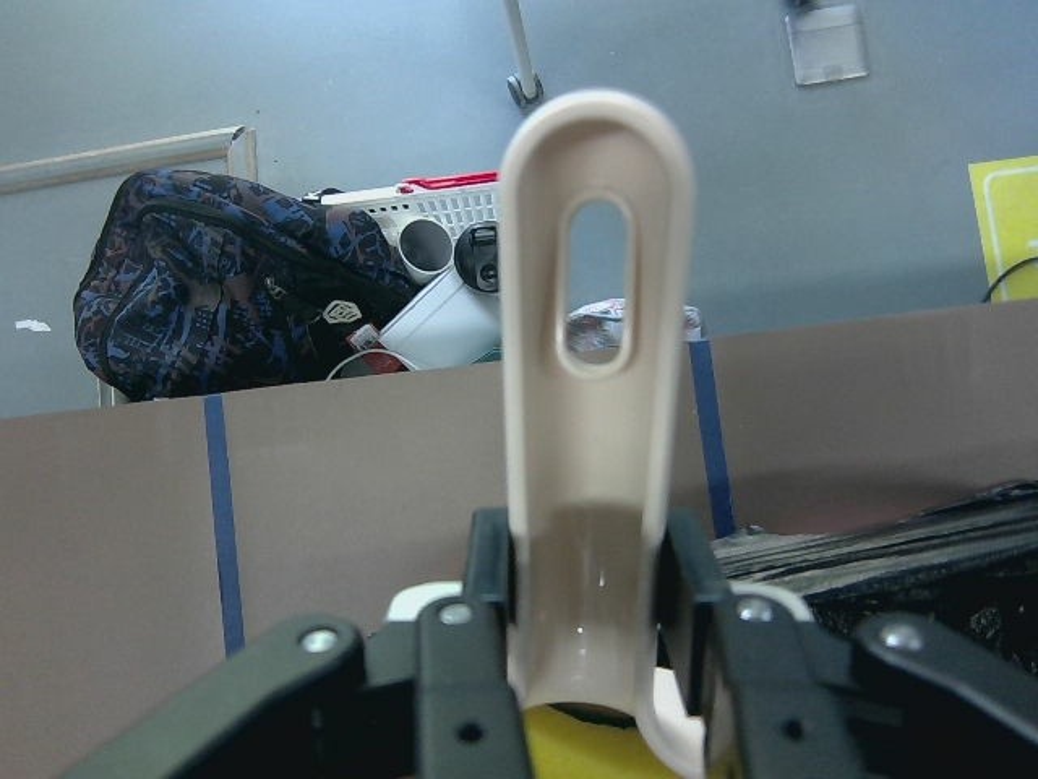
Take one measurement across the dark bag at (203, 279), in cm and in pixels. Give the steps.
Physical size ~ 43.1 cm
Endpoints: (78, 291), (399, 262)
Apparent size = sqrt((399 - 78)**2 + (291 - 262)**2) = 322 px
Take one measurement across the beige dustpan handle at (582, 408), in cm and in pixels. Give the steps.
Physical size ~ 3.1 cm
Endpoints: (506, 408), (673, 408)
Apparent size = 673 - 506 = 167 px
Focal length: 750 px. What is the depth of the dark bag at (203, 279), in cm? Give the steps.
Depth = focal length * physical size / apparent size = 750 * 43.1 / 322 = 100.4 cm
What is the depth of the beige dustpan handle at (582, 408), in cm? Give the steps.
Depth = focal length * physical size / apparent size = 750 * 3.1 / 167 = 13.9 cm
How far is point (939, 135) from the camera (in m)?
1.211
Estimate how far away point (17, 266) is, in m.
1.347
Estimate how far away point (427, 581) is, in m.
0.350
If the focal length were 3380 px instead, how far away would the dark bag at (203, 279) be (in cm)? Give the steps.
Depth = focal length * physical size / apparent size = 3380 * 43.1 / 322 = 452.4 cm
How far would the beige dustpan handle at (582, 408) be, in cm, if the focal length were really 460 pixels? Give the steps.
Depth = focal length * physical size / apparent size = 460 * 3.1 / 167 = 8.5 cm
